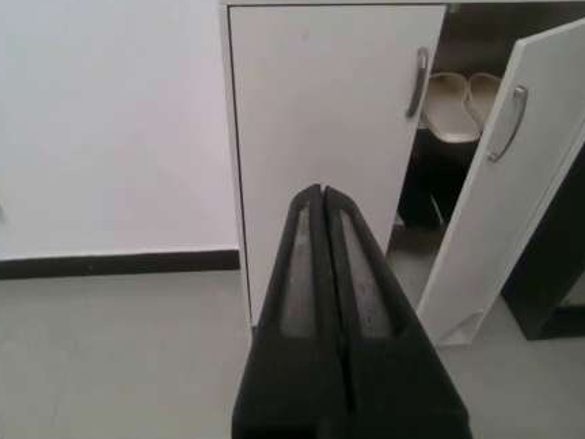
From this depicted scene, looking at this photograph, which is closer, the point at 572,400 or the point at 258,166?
the point at 258,166

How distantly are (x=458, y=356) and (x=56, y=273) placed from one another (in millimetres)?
1001

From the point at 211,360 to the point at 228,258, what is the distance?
0.847 ft

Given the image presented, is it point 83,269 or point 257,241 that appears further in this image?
point 83,269

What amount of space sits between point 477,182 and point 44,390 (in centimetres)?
94.0

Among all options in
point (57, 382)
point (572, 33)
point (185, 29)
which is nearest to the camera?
point (572, 33)

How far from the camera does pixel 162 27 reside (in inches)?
29.22

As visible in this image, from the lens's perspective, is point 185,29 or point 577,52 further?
point 185,29

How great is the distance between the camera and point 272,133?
0.579 meters

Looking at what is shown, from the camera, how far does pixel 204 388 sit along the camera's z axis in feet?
3.138

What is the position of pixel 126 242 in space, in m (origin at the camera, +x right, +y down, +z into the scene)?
(-0.403, 0.056, 1.079)

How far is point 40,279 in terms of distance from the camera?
1.120 metres

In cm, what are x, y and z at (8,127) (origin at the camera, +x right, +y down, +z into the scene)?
(-54.0, -17.6, 84.0)

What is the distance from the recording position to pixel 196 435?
0.888m

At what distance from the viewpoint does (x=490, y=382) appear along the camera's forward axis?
101.2 cm

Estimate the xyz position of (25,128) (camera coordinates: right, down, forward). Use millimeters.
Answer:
(-512, -174, 845)

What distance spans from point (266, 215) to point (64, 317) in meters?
0.672

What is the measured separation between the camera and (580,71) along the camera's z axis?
1.757 feet

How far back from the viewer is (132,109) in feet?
2.751

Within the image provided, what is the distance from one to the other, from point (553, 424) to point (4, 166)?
1.266 meters

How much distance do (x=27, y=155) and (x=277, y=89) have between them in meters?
0.622

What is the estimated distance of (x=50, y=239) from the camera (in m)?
1.052

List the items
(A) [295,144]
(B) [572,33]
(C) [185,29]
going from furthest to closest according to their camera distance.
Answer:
(C) [185,29] → (A) [295,144] → (B) [572,33]
